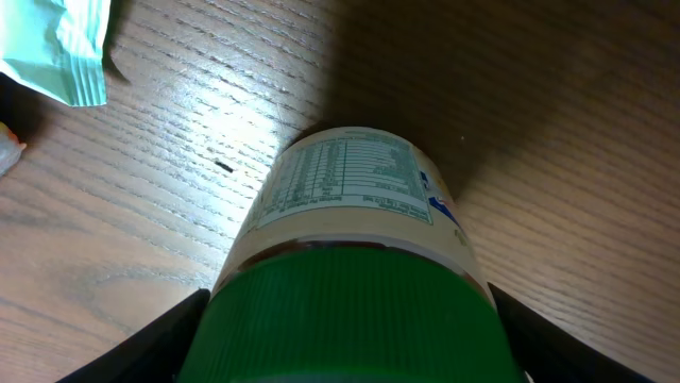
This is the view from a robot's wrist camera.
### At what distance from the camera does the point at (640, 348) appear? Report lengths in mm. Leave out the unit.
164

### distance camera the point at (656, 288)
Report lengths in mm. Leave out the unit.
144

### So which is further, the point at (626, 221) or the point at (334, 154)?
point at (626, 221)

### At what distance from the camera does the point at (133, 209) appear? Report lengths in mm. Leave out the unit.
138

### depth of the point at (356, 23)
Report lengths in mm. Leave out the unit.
99

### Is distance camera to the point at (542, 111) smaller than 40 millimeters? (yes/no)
No.

